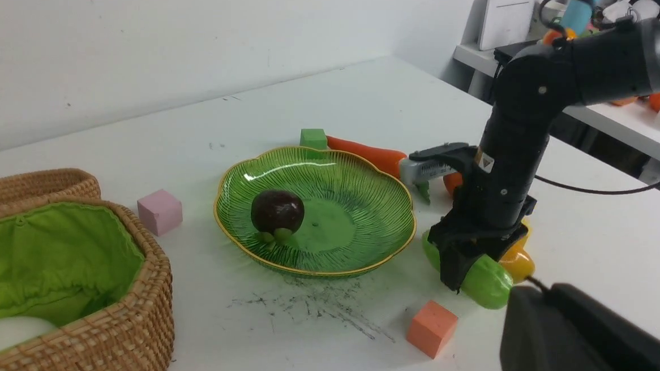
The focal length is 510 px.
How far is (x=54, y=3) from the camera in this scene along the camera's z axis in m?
0.670

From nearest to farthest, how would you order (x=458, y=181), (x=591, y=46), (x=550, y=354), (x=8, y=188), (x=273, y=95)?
(x=550, y=354), (x=591, y=46), (x=8, y=188), (x=458, y=181), (x=273, y=95)

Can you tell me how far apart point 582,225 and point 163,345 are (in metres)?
0.597

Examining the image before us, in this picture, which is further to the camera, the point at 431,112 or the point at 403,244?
the point at 431,112

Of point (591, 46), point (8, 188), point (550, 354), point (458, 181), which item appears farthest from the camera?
point (458, 181)

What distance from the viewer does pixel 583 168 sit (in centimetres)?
88.7

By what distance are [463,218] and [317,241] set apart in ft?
0.636

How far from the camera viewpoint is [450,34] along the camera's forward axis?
1.312m

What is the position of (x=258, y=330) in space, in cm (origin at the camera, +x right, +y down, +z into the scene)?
(-7.2, 14.9, 52.3)

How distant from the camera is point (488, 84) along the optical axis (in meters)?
1.356

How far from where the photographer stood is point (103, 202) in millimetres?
455

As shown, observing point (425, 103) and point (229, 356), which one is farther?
point (425, 103)

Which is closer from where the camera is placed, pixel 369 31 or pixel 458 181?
pixel 458 181

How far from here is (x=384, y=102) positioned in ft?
3.287

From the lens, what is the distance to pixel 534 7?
138.8 cm

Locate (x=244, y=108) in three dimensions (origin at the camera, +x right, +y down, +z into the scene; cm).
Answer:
(-15.0, -13.6, 90.4)

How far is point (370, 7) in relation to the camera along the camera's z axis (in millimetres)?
1047

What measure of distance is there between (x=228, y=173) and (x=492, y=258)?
1.119ft

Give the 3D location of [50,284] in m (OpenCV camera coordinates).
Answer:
(-0.262, 0.093, 0.487)

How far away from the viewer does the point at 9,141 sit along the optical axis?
0.730m

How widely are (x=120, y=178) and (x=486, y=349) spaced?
1.655 ft

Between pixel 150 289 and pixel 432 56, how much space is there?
108.0 cm

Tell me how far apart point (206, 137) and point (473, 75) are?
0.855 metres
